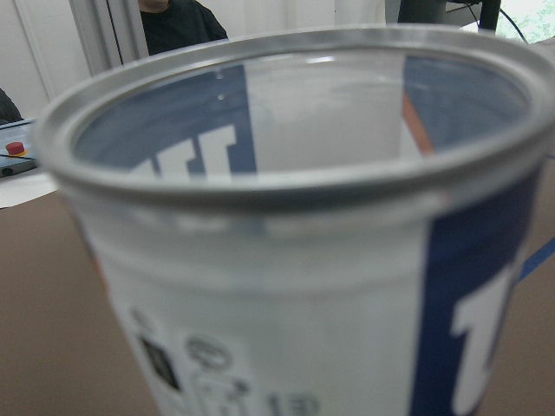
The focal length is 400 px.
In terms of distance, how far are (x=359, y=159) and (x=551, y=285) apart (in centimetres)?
23.5

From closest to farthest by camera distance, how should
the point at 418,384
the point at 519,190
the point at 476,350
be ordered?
the point at 418,384, the point at 476,350, the point at 519,190

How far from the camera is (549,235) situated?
1.191 feet

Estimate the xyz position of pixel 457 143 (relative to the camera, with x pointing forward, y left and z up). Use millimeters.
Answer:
(162, -73, 27)

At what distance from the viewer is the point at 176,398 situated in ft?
0.369

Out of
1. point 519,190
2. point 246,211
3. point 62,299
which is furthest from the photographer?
point 62,299

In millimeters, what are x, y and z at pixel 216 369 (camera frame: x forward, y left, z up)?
(99, 15, -39)

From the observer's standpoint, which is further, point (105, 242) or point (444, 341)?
point (444, 341)

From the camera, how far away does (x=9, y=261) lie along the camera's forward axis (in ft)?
1.214

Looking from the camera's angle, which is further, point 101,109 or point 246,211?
point 101,109

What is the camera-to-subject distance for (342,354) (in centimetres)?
9.4

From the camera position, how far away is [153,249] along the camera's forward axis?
0.297ft

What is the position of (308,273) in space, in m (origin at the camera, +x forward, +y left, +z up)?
(0.085, -0.006, -0.014)

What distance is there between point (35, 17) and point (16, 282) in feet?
6.750

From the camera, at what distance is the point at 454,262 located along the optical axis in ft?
0.385

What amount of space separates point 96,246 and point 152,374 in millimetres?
197

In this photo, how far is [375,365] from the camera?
0.331 ft

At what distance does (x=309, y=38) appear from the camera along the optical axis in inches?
6.70

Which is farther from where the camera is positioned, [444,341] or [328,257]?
[444,341]

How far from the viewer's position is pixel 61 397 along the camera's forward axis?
25.3 centimetres

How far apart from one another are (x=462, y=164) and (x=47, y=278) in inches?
13.94

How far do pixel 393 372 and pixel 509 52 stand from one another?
0.142 meters

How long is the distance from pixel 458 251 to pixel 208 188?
0.252 feet
